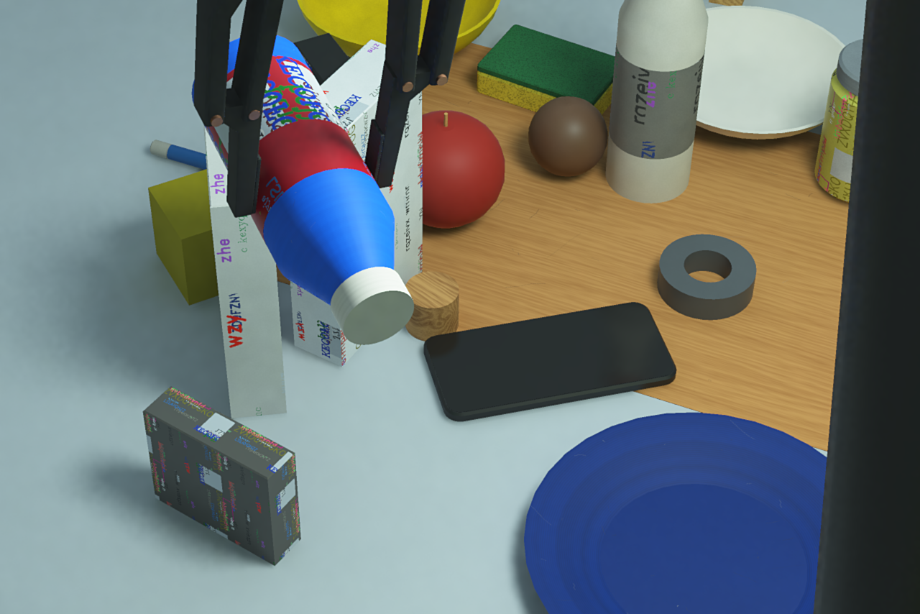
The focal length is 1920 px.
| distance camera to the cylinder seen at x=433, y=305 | 1238 mm |
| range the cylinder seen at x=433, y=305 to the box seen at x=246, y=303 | 147 mm |
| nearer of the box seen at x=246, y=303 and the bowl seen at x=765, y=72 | the box |
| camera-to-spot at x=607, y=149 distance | 1368 mm |
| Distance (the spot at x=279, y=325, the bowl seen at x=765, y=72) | 499 mm |
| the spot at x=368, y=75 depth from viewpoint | 1159 mm |
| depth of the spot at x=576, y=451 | 1163 mm |
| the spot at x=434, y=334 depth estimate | 1252 mm |
